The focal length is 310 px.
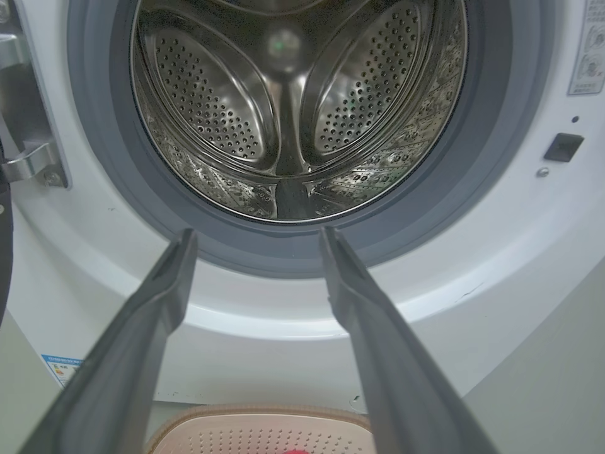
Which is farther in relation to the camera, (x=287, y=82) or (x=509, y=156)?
(x=287, y=82)

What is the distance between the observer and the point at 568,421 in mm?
590

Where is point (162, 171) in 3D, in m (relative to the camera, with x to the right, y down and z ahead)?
(-0.151, -0.059, 0.316)

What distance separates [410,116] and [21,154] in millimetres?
602

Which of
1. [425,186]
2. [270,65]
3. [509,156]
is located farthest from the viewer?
[270,65]

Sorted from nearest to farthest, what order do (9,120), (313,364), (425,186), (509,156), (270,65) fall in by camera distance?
(9,120)
(509,156)
(425,186)
(313,364)
(270,65)

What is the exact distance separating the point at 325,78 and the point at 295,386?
0.523 m

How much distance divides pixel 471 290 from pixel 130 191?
1.135 feet

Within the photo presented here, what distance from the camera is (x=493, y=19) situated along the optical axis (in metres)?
0.224

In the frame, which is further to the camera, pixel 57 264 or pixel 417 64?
pixel 417 64

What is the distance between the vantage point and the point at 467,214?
30.2 centimetres

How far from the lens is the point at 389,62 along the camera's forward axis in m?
0.585

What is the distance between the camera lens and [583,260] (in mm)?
318

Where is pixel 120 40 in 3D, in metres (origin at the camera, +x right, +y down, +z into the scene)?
(-0.130, -0.135, 0.203)

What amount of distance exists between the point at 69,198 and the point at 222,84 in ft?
1.337

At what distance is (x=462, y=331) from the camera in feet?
1.238

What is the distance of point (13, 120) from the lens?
20.5 cm

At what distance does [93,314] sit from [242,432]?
238 millimetres

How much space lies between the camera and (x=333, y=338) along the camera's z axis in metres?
0.372

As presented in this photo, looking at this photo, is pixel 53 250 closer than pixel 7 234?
No

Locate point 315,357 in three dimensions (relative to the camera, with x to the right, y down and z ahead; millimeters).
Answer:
(15, 163, 396)

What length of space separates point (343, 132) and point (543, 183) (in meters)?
0.421

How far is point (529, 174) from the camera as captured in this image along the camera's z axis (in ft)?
0.911
